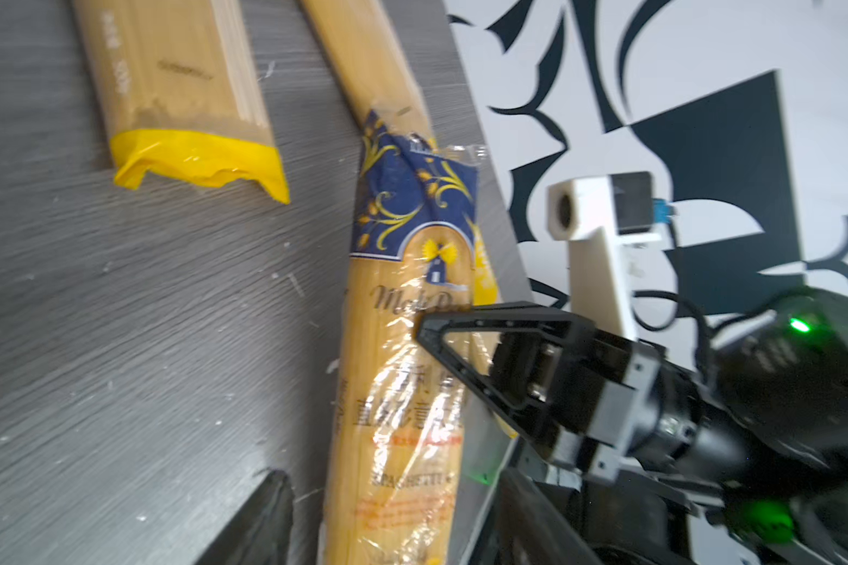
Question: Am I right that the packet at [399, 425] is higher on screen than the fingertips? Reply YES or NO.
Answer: YES

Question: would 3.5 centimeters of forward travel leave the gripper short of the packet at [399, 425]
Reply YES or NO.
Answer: YES

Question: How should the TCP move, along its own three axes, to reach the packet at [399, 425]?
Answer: right by 0.6 centimeters, down by 6.3 centimeters, forward by 8.2 centimeters

